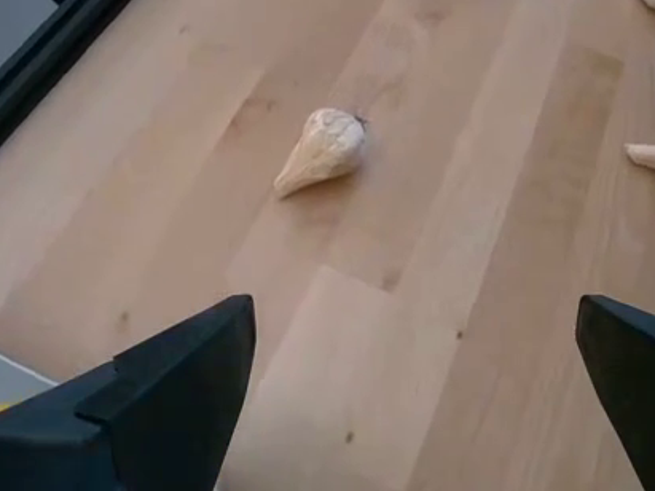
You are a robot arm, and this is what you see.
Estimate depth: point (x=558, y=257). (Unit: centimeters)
The depth of point (x=558, y=257) is 31.8 centimeters.
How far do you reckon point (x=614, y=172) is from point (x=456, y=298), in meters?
Taking depth into account, point (x=614, y=172) and point (x=456, y=298) are 0.153 meters apart.
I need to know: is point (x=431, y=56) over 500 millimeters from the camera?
No.
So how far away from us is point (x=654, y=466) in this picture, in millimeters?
Looking through the camera, point (x=654, y=466) is about 80 millimeters away.
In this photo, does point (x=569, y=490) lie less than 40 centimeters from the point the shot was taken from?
Yes.
